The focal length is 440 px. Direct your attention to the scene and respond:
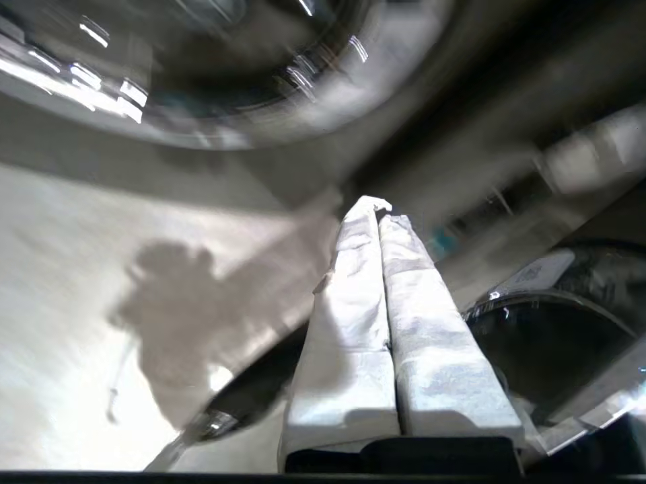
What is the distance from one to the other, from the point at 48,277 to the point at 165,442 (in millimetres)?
350

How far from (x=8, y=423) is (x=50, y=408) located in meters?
0.060

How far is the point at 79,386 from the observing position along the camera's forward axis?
2.493 ft

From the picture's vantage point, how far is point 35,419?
2.403ft

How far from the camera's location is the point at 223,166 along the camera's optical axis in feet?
2.342

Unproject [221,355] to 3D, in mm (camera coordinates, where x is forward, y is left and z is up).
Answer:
(839, 190, -214)

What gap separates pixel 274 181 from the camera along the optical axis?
78.9cm

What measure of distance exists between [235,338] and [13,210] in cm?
44.2

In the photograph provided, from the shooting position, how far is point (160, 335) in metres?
0.815

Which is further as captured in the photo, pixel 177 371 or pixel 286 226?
pixel 286 226

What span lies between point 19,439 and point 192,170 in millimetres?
513

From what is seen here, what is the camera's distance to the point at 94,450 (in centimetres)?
74.8

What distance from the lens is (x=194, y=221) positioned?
34.43 inches

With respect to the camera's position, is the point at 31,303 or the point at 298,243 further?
the point at 298,243

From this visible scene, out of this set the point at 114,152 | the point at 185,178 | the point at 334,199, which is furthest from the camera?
the point at 334,199

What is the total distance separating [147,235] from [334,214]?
0.367m

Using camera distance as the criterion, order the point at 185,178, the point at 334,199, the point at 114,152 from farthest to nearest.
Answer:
the point at 334,199, the point at 185,178, the point at 114,152

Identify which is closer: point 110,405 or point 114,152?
point 114,152

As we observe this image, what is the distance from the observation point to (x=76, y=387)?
0.758 meters

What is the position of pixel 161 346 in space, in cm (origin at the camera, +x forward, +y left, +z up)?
(81.1, 29.2, -18.9)

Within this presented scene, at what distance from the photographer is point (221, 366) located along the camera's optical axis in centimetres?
83.4

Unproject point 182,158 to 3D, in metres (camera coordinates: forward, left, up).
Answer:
(0.687, 0.215, 0.127)

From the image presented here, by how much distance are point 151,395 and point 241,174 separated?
16.57 inches
